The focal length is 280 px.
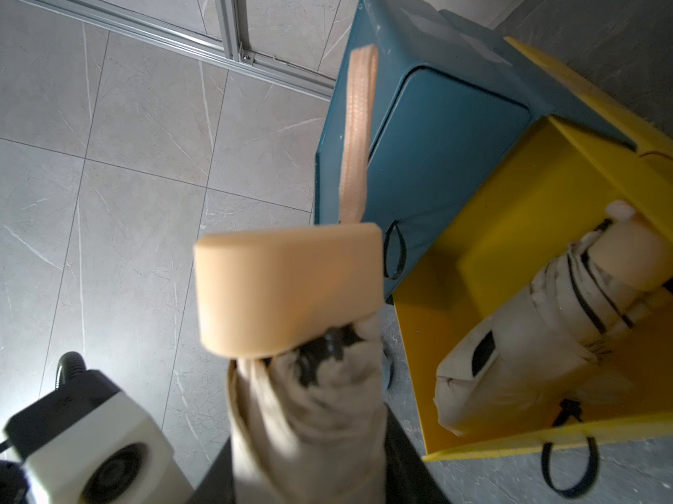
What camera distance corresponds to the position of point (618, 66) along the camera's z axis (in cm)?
26.2

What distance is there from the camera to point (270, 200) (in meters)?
0.682

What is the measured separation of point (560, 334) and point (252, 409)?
15.8cm

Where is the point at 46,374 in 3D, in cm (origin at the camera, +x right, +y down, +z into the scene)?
(-61.0, 24.1, 56.1)

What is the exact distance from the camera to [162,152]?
62.0 cm

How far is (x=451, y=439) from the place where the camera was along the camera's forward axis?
221 mm

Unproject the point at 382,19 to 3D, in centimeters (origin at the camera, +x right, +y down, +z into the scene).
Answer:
(2.9, -14.0, 18.5)

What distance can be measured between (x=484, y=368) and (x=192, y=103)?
28.80 inches

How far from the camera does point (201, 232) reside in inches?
25.27

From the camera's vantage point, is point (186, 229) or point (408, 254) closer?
point (408, 254)

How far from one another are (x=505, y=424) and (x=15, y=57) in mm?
976

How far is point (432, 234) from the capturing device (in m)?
0.215

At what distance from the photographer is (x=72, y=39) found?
22.60 inches

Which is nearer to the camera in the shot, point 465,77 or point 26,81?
point 465,77

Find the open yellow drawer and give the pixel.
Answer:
(502, 244)

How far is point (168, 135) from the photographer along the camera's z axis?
0.623 meters

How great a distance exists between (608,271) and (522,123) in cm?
7.7

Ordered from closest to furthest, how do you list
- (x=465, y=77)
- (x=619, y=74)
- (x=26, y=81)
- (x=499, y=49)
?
(x=465, y=77), (x=499, y=49), (x=619, y=74), (x=26, y=81)
